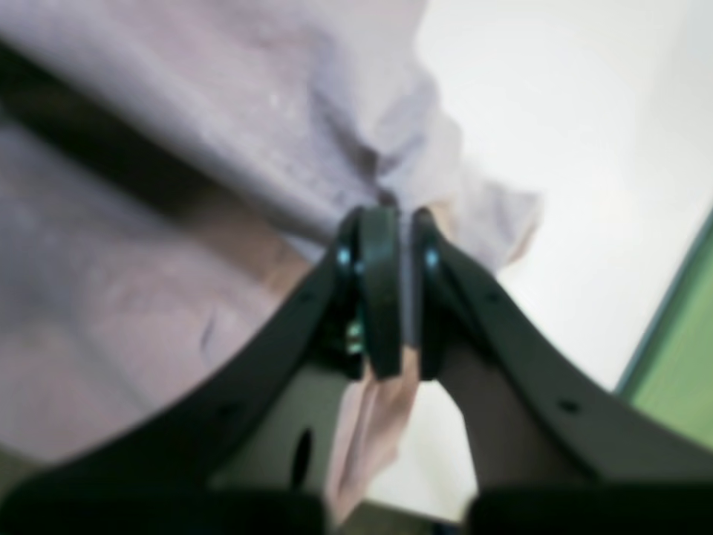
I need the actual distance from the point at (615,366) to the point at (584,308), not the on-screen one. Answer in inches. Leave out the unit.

1.9

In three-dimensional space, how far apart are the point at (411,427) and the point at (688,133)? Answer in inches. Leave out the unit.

9.2

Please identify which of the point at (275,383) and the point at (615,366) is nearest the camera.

point at (275,383)

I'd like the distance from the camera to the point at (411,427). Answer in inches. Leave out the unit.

8.1

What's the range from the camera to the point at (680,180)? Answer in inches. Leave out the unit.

8.8

